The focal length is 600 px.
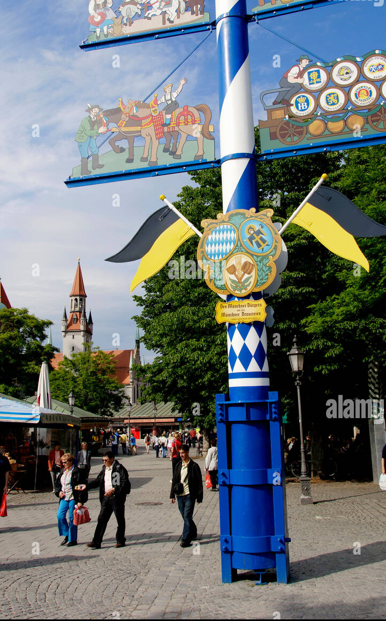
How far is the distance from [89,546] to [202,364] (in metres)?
11.3

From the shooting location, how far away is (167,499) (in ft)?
58.2

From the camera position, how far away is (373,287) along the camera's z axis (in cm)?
1587

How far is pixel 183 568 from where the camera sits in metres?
8.34

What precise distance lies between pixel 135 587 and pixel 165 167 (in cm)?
526

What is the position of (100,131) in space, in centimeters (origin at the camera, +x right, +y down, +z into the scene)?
(-128, -246, 828)

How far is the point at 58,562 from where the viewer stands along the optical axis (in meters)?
9.07

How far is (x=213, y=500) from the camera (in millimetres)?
17151

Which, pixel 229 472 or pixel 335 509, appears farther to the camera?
pixel 335 509

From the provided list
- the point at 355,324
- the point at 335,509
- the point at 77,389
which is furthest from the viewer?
the point at 77,389

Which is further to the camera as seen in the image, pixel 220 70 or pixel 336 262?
pixel 336 262

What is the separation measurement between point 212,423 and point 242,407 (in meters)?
16.6

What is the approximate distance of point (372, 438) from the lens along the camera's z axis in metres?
19.2

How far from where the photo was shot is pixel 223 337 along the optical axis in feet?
67.7

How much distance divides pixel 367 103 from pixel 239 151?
173 cm

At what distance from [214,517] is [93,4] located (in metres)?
10.7

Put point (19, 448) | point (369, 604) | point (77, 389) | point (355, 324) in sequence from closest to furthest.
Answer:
1. point (369, 604)
2. point (355, 324)
3. point (19, 448)
4. point (77, 389)

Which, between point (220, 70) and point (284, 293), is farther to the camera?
point (284, 293)

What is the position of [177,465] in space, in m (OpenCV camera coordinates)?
(-0.27, 2.74, 10.76)

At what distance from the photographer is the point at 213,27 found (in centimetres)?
834

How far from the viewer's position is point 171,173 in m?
8.04

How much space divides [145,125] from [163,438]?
40.0 m

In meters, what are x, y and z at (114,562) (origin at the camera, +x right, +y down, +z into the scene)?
(-1.14, 3.67, 8.89)
